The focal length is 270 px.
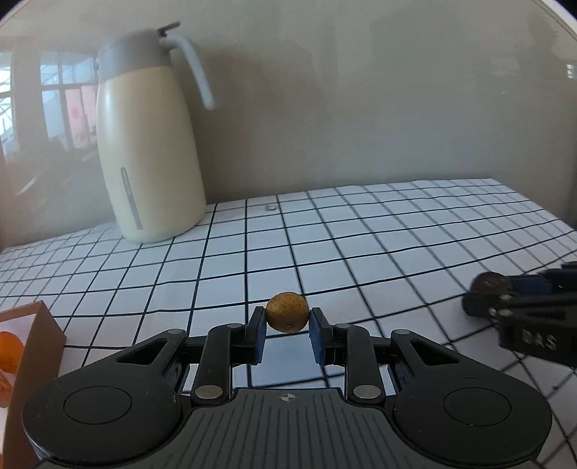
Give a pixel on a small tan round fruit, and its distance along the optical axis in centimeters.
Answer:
[287, 312], 14.1 centimeters

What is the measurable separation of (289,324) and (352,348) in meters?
0.060

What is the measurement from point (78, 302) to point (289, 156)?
1.176 feet

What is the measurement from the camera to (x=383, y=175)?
1.462 ft

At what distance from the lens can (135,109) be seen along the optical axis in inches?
9.50

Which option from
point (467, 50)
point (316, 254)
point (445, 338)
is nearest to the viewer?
point (445, 338)

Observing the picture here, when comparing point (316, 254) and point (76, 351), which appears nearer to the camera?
point (76, 351)

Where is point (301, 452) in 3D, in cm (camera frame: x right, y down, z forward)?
(0.3, 4.0, 4.2)

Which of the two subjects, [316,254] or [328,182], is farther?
[328,182]

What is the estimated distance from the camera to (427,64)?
0.344 meters

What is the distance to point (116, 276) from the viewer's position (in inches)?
10.28

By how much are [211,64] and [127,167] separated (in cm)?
20.1

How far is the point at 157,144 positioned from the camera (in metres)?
0.274

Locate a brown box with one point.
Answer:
(39, 335)

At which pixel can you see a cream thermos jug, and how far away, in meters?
[151,144], 0.268 meters

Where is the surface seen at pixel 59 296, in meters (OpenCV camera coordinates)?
(-0.272, 0.056, 0.230)

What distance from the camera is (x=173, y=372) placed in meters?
0.075

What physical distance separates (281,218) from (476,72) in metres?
0.495

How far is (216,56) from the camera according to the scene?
0.313 metres

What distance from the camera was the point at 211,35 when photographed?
29.4cm
